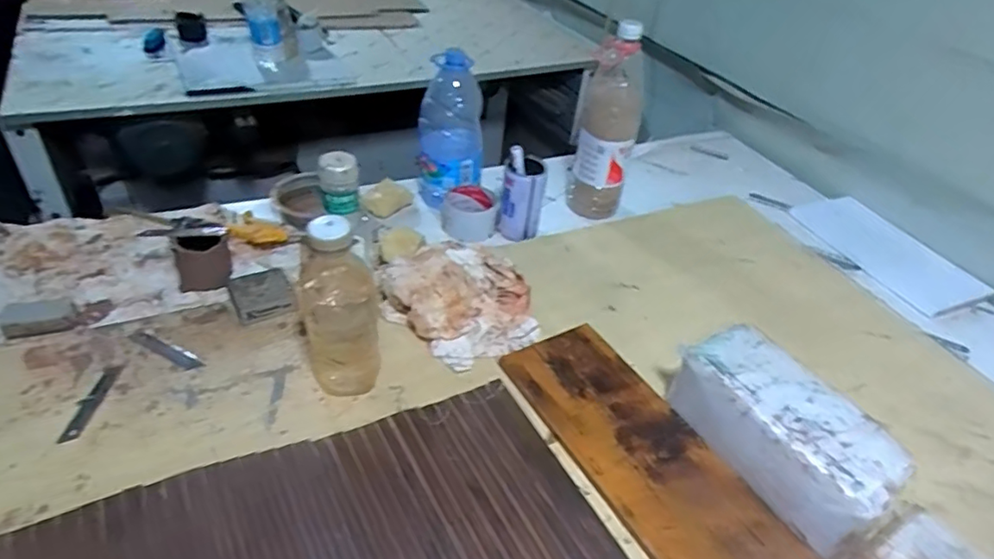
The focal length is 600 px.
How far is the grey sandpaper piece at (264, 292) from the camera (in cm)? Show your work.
Opposite edges: (231, 303), (292, 286)
Real span: about 7.8 cm
Apparent span = sqrt((292 - 231)^2 + (303 - 286)^2) = 63 px
Distance from the camera = focal length * real span / apparent span = 600 * 7.8 / 63 = 74.3 cm
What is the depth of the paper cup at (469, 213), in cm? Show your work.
Opposite edges: (440, 212), (498, 212)
Real span: about 9.2 cm
Apparent span = 498 - 440 = 58 px
Distance from the camera = focal length * real span / apparent span = 600 * 9.2 / 58 = 95.2 cm
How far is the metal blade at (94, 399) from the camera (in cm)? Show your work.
Opposite edges: (115, 365), (63, 443)
Real span: about 9.7 cm
Apparent span = sqrt((115 - 63)^2 + (443 - 365)^2) = 94 px
Distance from the camera = focal length * real span / apparent span = 600 * 9.7 / 94 = 61.9 cm
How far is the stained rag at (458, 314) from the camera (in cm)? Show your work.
Opposite edges: (385, 318), (515, 267)
Real span: about 17.4 cm
Apparent span = sqrt((515 - 385)^2 + (318 - 267)^2) = 140 px
Distance from the camera = focal length * real span / apparent span = 600 * 17.4 / 140 = 74.6 cm
